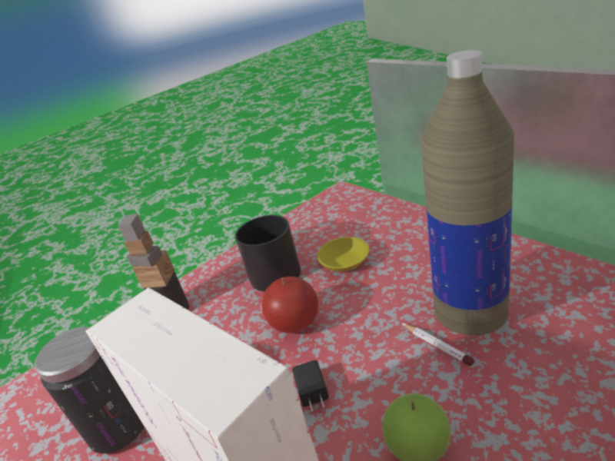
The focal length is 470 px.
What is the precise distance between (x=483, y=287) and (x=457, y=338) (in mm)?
78

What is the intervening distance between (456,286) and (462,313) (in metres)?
0.039

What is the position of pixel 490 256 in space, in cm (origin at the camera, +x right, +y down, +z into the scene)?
(19.1, 2.7, 49.6)

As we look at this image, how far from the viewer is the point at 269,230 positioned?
73.7 centimetres

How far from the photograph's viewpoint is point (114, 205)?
8.872 feet

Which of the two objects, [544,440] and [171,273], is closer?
[544,440]

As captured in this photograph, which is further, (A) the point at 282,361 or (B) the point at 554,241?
(B) the point at 554,241

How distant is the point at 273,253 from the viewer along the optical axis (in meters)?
0.669

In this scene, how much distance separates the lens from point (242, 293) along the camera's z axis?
28.10 inches

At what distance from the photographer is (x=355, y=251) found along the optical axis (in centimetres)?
73.5

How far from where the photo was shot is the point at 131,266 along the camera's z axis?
2.100m

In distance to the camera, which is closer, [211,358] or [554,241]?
[211,358]

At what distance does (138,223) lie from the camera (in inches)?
24.94

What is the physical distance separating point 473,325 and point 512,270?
0.134 metres

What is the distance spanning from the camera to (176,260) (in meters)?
2.066

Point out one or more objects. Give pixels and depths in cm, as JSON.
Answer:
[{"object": "bowl", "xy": [343, 253], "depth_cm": 73.9}, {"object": "bottle", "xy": [469, 200], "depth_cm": 46.1}, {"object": "pencil", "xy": [441, 345], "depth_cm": 54.2}, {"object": "block", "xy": [131, 227], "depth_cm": 61.6}]

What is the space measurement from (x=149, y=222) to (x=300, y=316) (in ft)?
6.634

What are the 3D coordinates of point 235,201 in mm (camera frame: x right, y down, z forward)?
(-369, -148, 2434)
